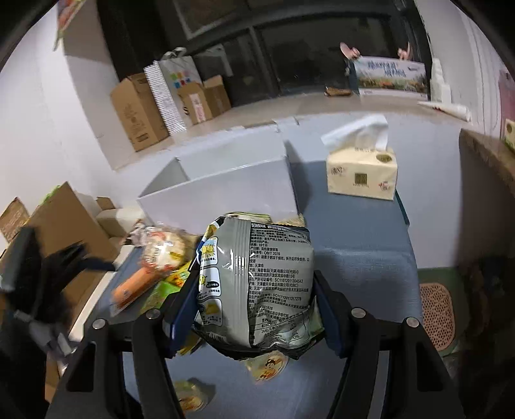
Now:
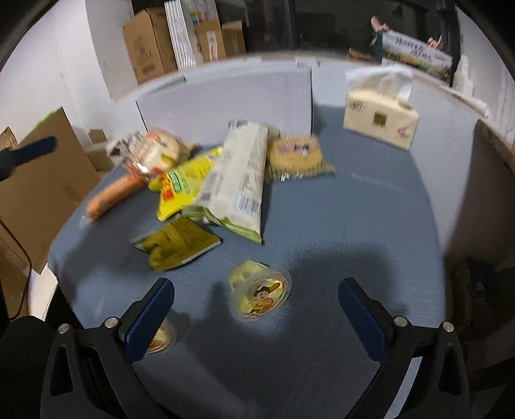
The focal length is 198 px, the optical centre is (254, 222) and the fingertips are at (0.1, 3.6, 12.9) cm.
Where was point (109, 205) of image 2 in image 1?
[134, 297]
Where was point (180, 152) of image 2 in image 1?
[185, 247]
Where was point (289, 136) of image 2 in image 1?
[278, 222]
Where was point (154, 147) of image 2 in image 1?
[163, 246]
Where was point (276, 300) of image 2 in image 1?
[277, 370]
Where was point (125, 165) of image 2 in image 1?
[141, 262]
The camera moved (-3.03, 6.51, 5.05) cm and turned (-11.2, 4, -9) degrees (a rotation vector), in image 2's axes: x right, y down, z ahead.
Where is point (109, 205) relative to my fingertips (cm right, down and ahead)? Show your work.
In image 1: (134, 297)
Lens distortion: too large to triangulate
Depth ~ 24.3 cm
Right of the camera ~ -22.0 cm
Down from the camera ~ -2.6 cm
From the fingertips = (right, down, depth) - fingertips = (-22.0, -2.6, 24.3) - (0.1, 3.6, 12.9) = (-22.1, -6.2, 11.4) cm
Would the fingertips close on that exact spot? no
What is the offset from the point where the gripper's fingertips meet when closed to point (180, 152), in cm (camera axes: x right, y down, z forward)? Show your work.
In image 1: (185, 247)
Lens distortion: too large to triangulate
Depth ~ 26.8 cm
Right of the camera ~ -11.1 cm
Down from the camera ~ -10.5 cm
From the fingertips = (right, down, depth) - fingertips = (-11.1, -10.5, 26.8) - (0.1, 3.6, 12.9) = (-11.2, -14.1, 13.9) cm
Would the fingertips close on that exact spot? no
